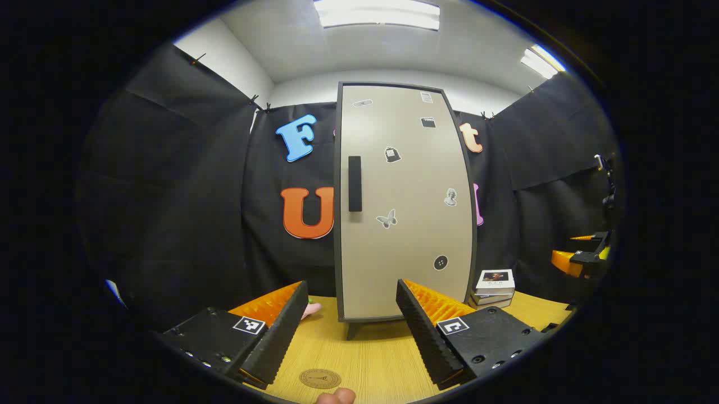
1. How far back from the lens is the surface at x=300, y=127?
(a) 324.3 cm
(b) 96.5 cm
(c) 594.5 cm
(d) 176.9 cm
b
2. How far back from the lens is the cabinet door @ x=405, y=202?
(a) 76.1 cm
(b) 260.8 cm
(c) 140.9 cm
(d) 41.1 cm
d
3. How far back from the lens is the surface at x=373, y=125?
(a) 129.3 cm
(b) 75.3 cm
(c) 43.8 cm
c
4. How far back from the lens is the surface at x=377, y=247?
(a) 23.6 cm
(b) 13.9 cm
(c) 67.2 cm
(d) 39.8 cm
d
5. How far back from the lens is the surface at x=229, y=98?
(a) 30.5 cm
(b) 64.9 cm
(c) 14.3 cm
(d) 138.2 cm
b
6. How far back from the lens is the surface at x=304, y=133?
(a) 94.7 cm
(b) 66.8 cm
a
